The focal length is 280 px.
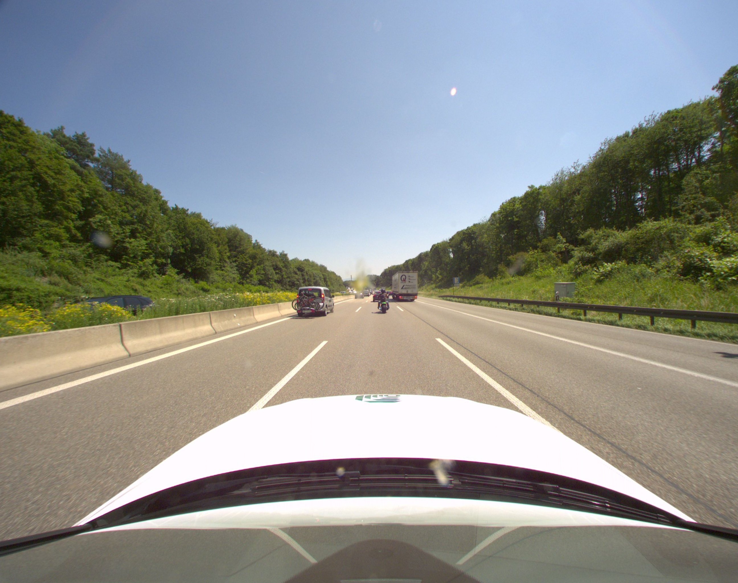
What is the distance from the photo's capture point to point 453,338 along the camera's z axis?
8.32 metres

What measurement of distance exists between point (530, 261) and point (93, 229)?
53.5 m

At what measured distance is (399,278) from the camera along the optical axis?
1404 inches

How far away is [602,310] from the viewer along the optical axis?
12.4 meters

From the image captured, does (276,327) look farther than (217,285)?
No

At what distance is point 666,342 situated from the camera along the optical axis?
290 inches

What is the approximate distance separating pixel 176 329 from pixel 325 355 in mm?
5206

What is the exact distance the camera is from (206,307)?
35.7 ft

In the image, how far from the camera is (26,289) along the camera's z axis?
22.6 meters

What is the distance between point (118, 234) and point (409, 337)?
164ft

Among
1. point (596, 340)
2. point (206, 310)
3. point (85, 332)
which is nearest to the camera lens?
point (85, 332)

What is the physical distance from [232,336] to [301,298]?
19.9ft

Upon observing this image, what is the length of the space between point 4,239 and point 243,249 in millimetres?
54485

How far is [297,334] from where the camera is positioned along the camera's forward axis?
9847mm

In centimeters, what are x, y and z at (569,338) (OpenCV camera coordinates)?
(583, 143, 826)

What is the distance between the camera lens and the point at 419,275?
35973mm

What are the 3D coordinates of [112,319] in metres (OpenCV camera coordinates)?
(-6.68, 0.75, 7.06)

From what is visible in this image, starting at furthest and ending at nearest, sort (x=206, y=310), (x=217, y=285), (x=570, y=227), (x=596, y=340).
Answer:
(x=570, y=227) > (x=217, y=285) > (x=206, y=310) > (x=596, y=340)

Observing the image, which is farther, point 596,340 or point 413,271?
point 413,271

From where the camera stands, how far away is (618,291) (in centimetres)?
1503

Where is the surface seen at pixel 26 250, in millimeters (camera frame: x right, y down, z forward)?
(-38356, -4301, 30429)

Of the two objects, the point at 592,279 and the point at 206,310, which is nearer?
the point at 206,310

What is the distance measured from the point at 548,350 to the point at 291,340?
23.0 ft
